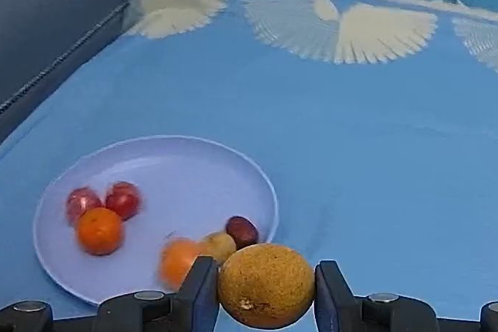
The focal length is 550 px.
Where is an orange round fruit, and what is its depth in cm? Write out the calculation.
Position in the image: (99, 227)
Edges: (99, 206), (99, 255)
Size in the image = 255 − 206 = 49 px
Physical size ≈ 3.9 cm
Distance from the camera = focal length × physical size ÷ size in the image = 550 × 3.9 ÷ 49 = 43.8 cm
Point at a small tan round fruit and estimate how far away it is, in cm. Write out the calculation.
Position in the image: (265, 282)
Edges: (262, 328), (270, 243)
Size in the image = √((270 − 262)² + (328 − 243)²) = 85 px
Physical size ≈ 2.2 cm
Distance from the camera = focal length × physical size ÷ size in the image = 550 × 2.2 ÷ 85 = 14.2 cm
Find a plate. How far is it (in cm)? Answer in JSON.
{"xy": [192, 184], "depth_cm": 48.9}
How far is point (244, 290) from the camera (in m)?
0.133
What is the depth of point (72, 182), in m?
0.472
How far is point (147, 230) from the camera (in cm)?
44.4
